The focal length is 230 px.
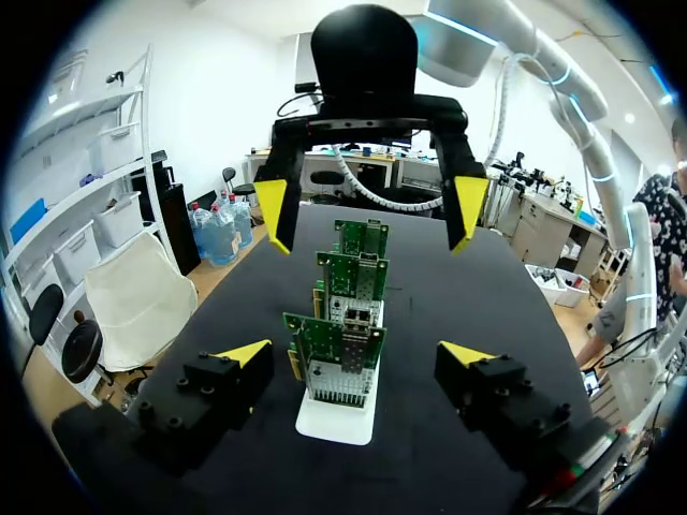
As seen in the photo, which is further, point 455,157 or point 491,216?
point 491,216

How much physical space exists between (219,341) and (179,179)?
6.941 ft

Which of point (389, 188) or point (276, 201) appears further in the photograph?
point (389, 188)

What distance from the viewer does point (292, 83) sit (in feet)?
7.813

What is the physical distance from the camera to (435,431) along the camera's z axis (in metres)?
0.187

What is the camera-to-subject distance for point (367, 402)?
215mm

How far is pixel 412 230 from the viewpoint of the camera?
23.94 inches

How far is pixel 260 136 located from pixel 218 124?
83.2cm

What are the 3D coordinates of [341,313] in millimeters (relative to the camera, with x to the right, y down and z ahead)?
(-12, 52, 225)

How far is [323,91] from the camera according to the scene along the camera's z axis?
126mm

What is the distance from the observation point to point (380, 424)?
19.8 centimetres

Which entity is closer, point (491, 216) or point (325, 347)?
point (325, 347)

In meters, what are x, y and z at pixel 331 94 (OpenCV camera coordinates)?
(-0.016, -0.120, 0.129)

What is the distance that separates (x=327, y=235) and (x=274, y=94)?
321.9 centimetres

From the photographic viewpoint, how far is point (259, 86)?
2.094 m

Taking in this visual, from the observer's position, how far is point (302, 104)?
2.586 m

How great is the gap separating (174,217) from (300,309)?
1.647 metres

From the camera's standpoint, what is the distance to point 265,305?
0.340 metres

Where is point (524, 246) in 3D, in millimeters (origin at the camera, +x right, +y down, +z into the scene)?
(1528, -144, 1599)

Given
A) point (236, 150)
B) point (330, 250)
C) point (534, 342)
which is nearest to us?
point (534, 342)

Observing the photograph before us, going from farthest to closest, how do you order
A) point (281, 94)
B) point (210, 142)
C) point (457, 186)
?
point (281, 94)
point (210, 142)
point (457, 186)

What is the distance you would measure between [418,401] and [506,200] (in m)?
2.541

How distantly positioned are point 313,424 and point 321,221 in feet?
1.695
